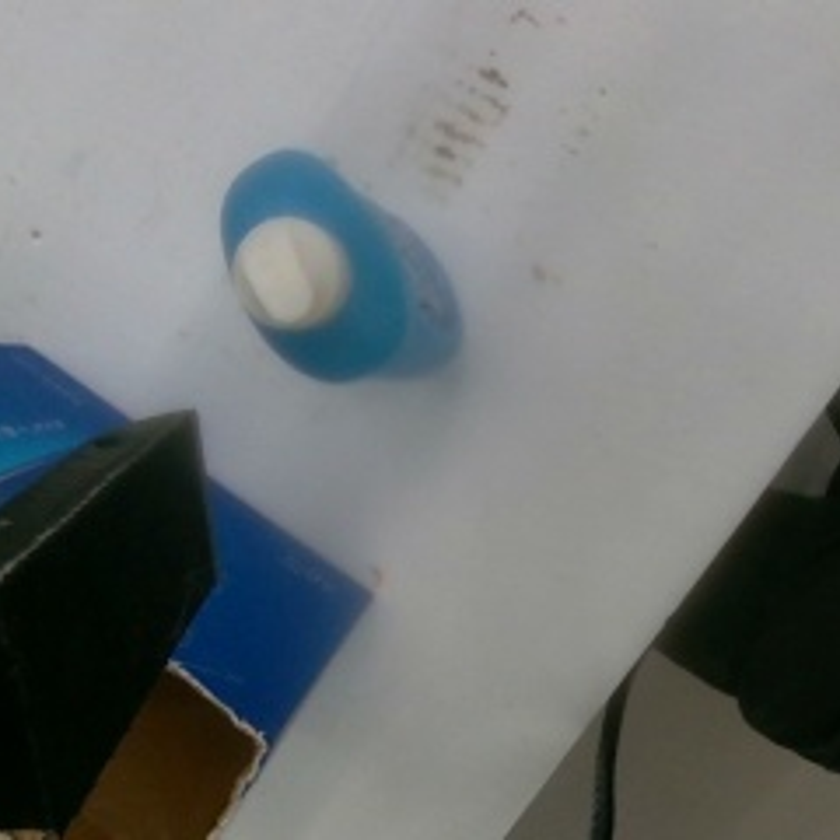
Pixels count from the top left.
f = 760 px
how wide the white cap is? Use centimeters. No need to be exact. 3 centimetres.
i need the depth for the bottle
Use centimeters. No need to be exact. 22 centimetres.
